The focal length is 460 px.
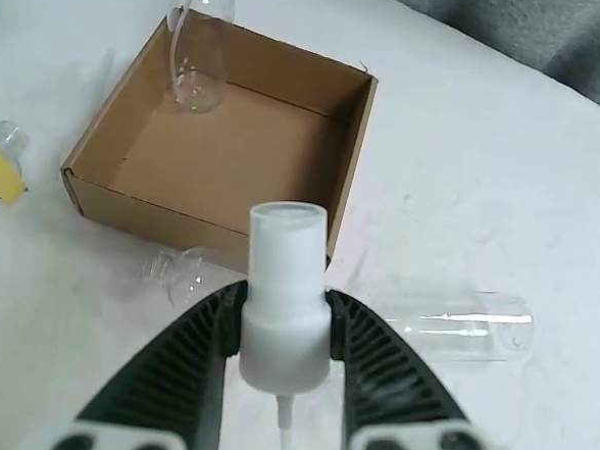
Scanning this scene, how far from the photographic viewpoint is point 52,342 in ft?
0.831

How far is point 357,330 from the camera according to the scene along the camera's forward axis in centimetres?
11.4

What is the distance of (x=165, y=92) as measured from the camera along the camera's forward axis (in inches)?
13.35

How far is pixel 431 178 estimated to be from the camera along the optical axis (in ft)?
1.169

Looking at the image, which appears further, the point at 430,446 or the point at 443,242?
the point at 443,242

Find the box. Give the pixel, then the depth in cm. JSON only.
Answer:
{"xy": [102, 190], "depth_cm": 24.9}

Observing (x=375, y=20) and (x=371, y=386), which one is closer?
(x=371, y=386)

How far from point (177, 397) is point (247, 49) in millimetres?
288

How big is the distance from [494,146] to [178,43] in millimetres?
258

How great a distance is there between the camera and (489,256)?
0.332 meters

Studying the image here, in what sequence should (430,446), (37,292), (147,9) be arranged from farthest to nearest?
(147,9) → (37,292) → (430,446)

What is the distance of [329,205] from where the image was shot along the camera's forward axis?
1.047 ft

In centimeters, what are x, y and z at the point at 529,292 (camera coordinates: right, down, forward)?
(15.8, 4.6, 32.5)

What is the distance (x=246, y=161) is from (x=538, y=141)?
9.80 inches

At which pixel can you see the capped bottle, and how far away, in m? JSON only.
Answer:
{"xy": [199, 62], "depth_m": 0.320}

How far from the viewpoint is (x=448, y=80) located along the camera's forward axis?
0.412 meters

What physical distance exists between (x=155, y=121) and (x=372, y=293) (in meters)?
0.194

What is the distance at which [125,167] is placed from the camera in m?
0.310

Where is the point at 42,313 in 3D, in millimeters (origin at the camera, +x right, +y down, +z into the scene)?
(-145, 50, 259)
